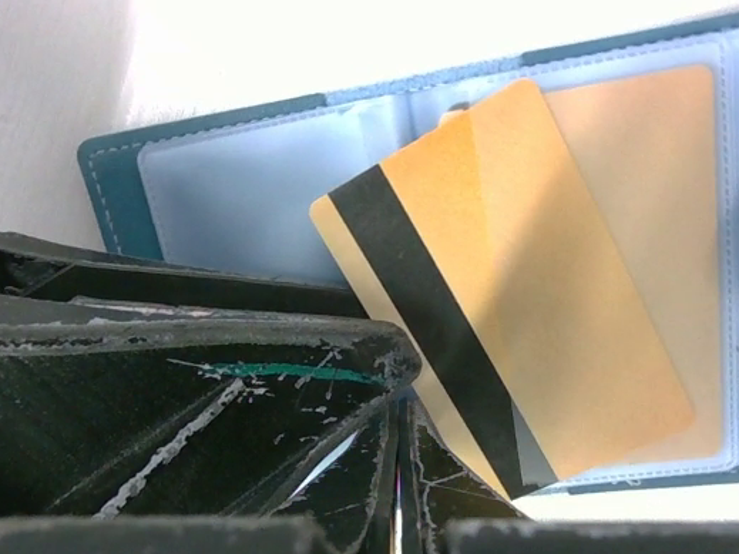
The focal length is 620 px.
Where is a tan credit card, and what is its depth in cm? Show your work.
Location: (463, 231)
Edge pixels: (418, 140), (599, 465)
Size in the image = sqrt((599 - 418)^2 + (465 - 140)^2) = 372 px
True size ≈ 8.6 cm
Distance from the camera = focal length * true size / size in the image = 620 * 8.6 / 372 = 14.3 cm
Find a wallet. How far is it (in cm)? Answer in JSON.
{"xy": [685, 101], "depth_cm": 12.2}
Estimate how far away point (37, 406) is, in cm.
9.3
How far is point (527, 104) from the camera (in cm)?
12.5
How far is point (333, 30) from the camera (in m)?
0.13
